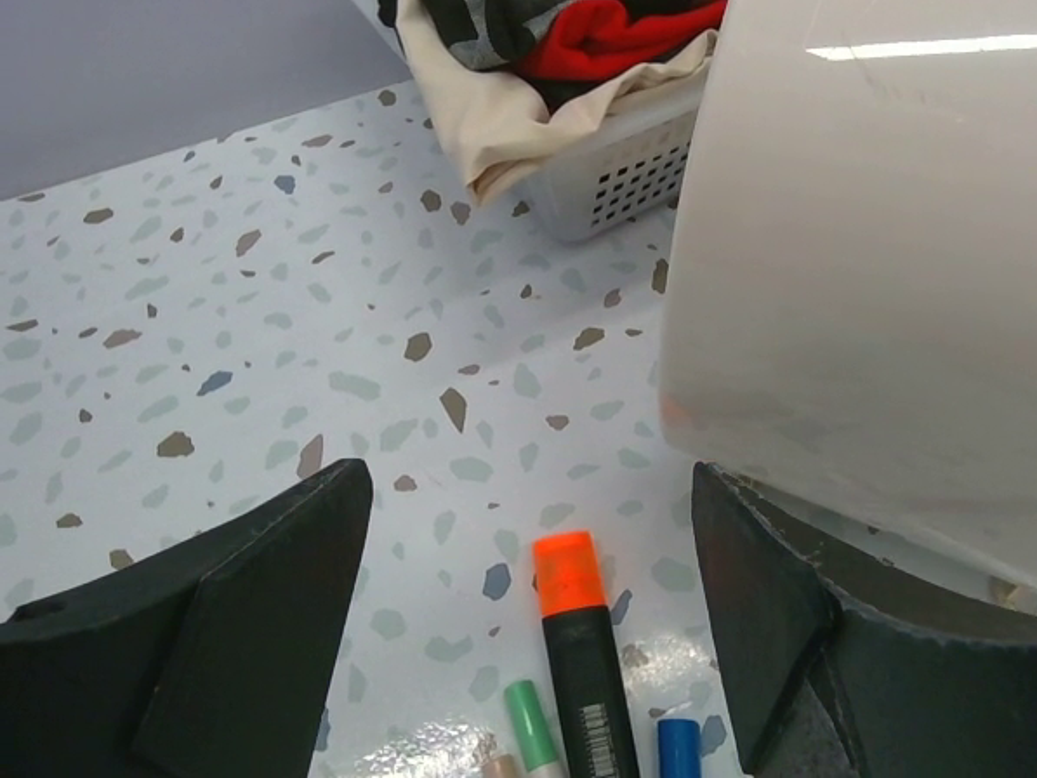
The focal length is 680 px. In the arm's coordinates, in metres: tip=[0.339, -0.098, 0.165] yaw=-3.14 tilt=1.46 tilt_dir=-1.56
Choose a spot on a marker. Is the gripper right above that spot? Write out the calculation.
Marker: pixel (587, 686)
Where the gripper would land: (576, 635)
Error right in the image ≈ 0.004 m
Error up in the image ≈ -0.018 m
Image right, in the arm's axes = (cos(yaw), sin(yaw)) = (cos(-3.14), sin(-3.14)) = (-1.000, -0.002)
Image up, in the arm's axes = (-sin(yaw), cos(yaw)) = (0.002, -1.000)
Move = error right * image right + error up * image up = 0.004 * (-1.000, -0.002) + (-0.018) * (0.002, -1.000) = (-0.004, 0.018) m
New position = tip + move = (0.339, -0.098) + (-0.004, 0.018) = (0.335, -0.080) m
Length of the move = sqrt((-0.004)^2 + 0.018^2) = 0.018 m
Lined up (within 0.02 m)? 0.018 < 0.02, so yes
